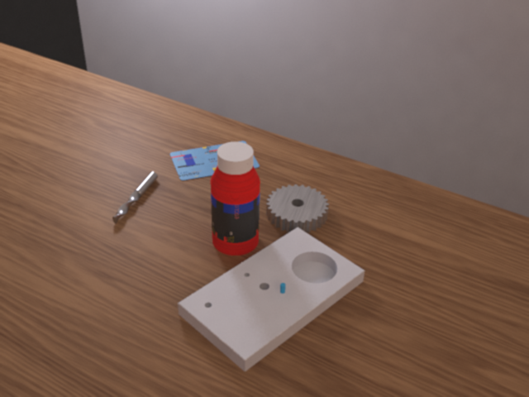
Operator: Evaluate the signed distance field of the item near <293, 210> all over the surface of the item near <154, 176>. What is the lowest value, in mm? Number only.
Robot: 120
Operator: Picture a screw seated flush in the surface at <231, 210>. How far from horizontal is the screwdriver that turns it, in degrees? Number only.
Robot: 0
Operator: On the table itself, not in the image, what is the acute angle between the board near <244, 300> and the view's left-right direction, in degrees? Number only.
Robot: 44
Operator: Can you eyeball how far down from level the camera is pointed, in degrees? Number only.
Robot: 37
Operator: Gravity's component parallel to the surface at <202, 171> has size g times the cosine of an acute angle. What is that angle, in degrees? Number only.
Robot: 90
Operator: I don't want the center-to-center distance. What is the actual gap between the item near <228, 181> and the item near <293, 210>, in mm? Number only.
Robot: 19
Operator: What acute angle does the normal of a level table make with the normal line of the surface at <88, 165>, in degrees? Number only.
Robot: 0
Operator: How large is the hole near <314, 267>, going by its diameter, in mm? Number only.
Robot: 39
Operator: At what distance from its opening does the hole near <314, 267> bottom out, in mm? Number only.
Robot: 12
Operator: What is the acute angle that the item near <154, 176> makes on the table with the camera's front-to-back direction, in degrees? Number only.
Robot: 19
